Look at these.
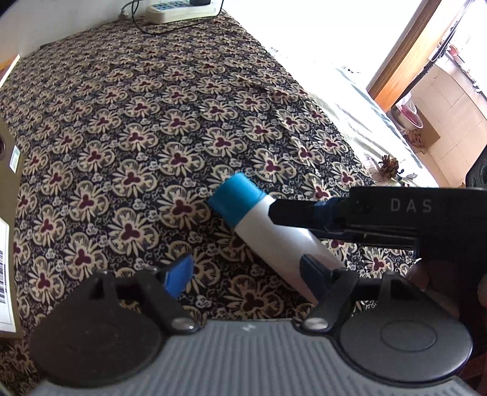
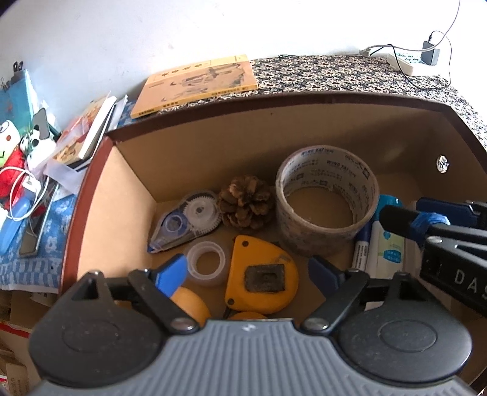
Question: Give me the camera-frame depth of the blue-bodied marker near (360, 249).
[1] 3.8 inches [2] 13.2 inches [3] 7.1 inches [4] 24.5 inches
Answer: [3]

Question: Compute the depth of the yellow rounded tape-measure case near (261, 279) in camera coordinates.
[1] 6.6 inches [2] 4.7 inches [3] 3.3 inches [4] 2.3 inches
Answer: [1]

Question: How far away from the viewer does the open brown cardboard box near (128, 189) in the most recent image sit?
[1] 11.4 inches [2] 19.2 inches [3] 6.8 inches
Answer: [3]

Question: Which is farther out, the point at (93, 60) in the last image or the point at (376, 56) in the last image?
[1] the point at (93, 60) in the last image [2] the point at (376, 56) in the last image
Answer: [2]

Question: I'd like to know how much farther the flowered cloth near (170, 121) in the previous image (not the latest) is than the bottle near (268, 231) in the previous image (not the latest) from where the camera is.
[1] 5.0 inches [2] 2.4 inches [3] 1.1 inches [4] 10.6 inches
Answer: [2]

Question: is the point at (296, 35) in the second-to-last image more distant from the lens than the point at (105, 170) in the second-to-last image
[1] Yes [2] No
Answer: [1]

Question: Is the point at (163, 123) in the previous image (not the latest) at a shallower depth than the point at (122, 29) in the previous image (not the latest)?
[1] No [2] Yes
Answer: [2]

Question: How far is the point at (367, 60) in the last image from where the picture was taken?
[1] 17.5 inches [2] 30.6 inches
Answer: [1]

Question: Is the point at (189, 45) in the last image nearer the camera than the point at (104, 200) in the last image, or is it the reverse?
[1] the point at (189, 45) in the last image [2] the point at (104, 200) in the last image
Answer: [2]

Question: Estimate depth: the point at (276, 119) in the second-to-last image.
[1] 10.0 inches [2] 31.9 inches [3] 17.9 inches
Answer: [1]

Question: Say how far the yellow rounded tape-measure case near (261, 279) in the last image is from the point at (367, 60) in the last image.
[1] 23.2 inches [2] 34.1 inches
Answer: [1]

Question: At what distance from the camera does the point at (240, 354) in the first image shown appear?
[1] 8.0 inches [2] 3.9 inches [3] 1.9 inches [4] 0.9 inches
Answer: [3]

